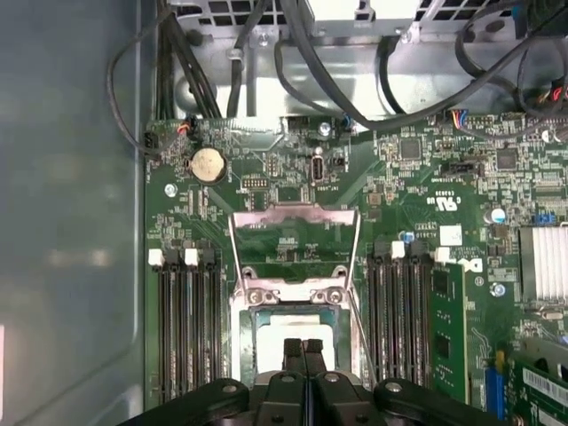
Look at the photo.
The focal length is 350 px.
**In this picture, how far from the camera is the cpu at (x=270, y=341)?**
20.1 cm.

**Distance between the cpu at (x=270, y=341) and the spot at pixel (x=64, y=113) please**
15.1 cm.

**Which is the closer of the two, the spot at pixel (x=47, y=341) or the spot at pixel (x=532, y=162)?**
The spot at pixel (x=47, y=341).

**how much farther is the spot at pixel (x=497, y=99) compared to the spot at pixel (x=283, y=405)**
13.3 cm.

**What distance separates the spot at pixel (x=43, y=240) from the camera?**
12.7 cm.

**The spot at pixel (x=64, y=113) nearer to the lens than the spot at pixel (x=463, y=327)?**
Yes.

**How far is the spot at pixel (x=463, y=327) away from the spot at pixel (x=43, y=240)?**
18.9 cm.

